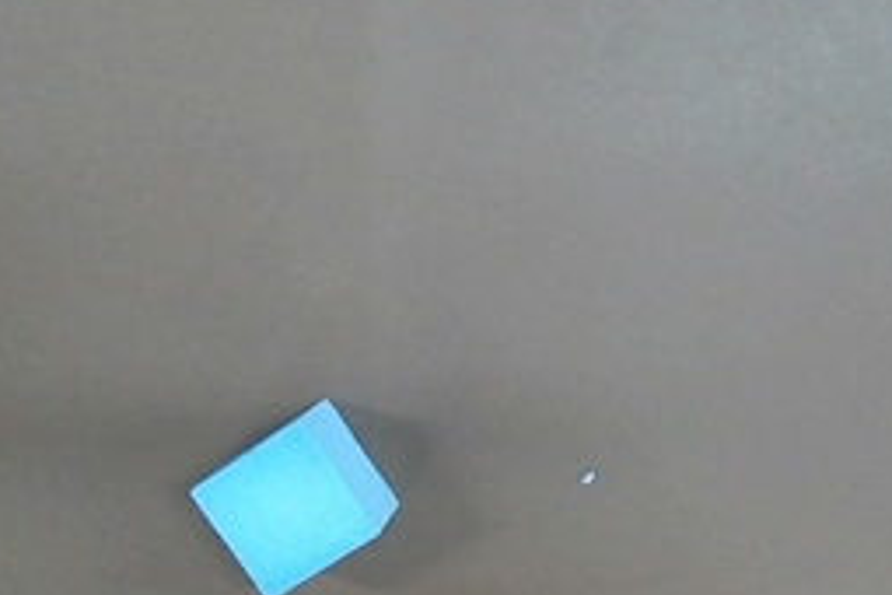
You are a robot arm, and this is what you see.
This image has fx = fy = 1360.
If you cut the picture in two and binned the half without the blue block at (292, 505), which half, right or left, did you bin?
Right
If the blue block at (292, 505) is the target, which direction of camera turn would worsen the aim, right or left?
Right
